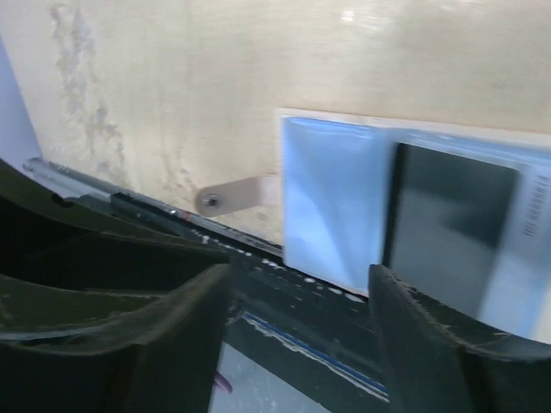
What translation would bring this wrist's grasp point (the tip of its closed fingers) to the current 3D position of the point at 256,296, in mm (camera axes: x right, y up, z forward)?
(-24, -42, 147)

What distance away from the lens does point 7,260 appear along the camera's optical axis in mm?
150

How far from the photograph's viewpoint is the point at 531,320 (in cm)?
14.9

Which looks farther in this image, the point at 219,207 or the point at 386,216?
the point at 219,207

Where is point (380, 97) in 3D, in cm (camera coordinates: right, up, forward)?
(4.9, 5.1, 17.1)

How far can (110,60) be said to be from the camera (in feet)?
1.075

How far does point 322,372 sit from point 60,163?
438 mm

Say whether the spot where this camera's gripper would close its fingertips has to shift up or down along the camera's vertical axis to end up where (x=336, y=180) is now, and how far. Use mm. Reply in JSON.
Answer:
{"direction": "up", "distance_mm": 42}

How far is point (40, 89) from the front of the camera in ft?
1.528

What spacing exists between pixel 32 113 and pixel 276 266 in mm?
438

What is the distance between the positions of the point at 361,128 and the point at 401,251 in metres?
0.064

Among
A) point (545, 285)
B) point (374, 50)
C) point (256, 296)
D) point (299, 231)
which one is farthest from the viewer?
point (256, 296)

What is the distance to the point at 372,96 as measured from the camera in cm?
17.5

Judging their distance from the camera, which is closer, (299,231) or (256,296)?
(299,231)

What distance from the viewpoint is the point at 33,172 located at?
586 mm

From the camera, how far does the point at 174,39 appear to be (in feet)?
0.852

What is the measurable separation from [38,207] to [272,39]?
13.8cm

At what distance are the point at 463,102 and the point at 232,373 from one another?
0.325m

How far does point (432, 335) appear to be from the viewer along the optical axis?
0.245 ft

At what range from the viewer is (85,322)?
12.5cm

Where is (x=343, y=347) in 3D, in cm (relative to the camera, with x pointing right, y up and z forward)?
(4.6, -9.5, 24.8)

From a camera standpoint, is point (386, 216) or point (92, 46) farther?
point (92, 46)

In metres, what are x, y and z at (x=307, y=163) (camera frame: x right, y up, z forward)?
(0.018, 0.024, 0.208)

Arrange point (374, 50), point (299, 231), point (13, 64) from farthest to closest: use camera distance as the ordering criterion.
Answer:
1. point (13, 64)
2. point (299, 231)
3. point (374, 50)

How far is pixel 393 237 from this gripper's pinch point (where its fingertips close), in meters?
0.064

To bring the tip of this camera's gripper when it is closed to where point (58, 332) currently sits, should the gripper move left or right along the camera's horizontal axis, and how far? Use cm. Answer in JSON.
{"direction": "left", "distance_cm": 7.5}

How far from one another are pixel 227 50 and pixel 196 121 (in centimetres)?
6.3
